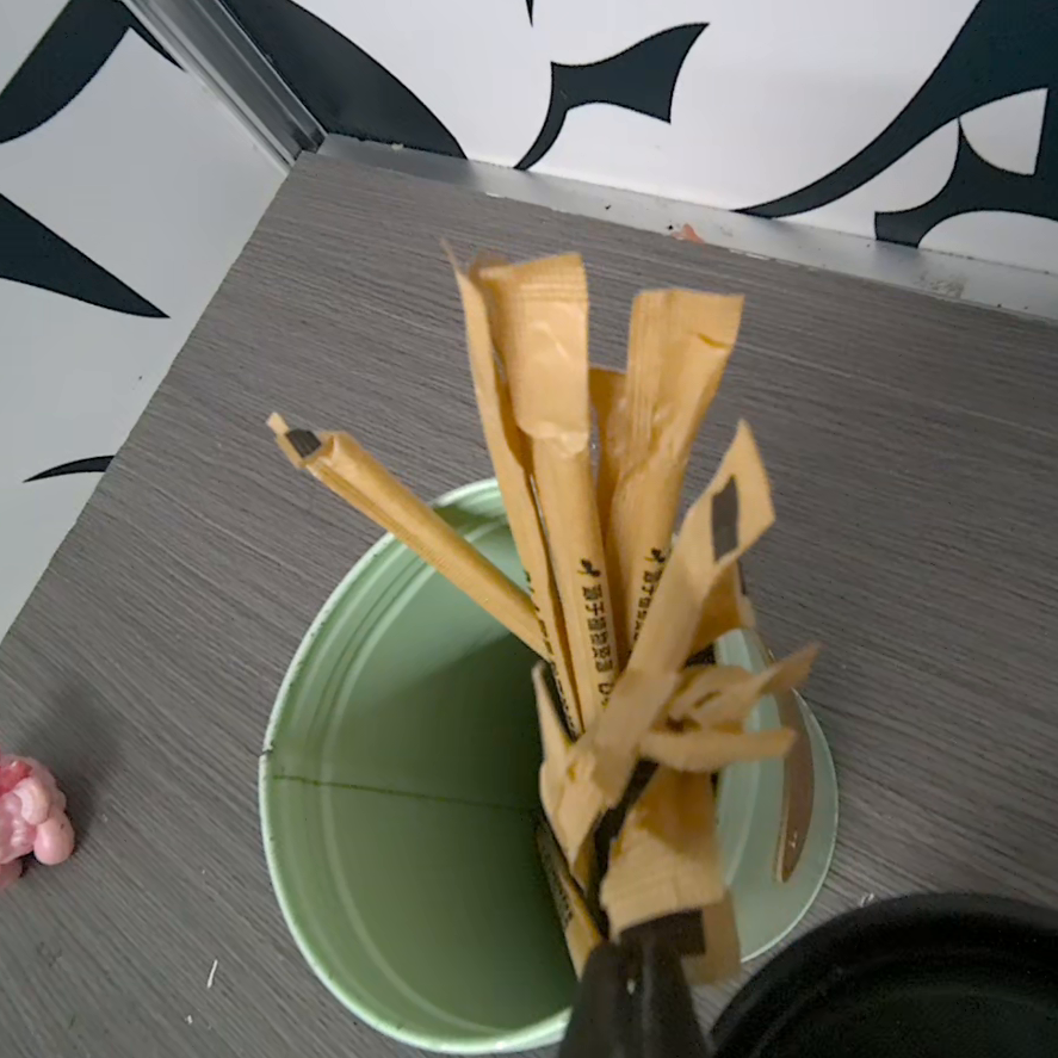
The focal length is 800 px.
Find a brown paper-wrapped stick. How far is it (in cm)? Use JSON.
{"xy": [679, 321], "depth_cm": 12.3}
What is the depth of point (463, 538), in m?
0.170
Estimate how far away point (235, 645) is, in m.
0.394
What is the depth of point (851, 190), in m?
0.361
